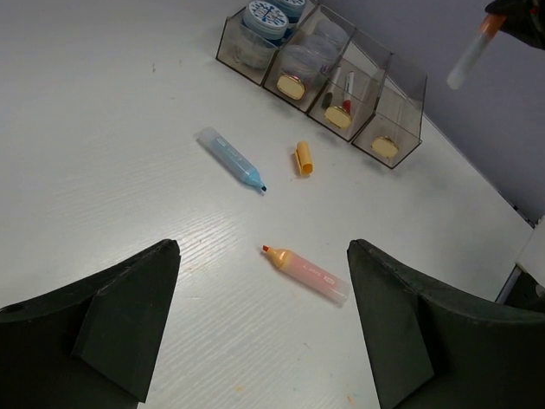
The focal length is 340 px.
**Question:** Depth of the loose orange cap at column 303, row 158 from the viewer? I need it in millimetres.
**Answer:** roughly 430 millimetres

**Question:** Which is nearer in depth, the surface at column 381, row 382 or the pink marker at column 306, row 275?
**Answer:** the surface at column 381, row 382

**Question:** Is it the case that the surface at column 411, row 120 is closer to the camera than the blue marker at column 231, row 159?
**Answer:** no

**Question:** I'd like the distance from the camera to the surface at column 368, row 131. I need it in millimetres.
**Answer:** roughly 490 millimetres

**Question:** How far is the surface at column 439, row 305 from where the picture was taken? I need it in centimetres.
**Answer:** roughly 7.2 centimetres

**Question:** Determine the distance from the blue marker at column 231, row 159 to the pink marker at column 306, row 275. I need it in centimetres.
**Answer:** roughly 15.4 centimetres

